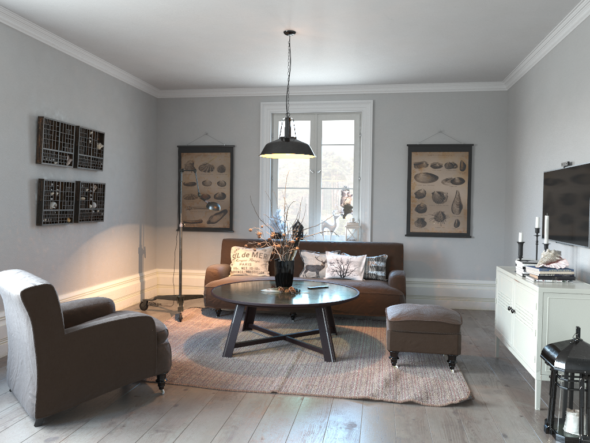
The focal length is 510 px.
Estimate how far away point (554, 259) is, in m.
3.399
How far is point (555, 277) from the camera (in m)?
3.445
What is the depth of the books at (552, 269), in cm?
345.8
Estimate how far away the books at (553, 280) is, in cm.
346.8
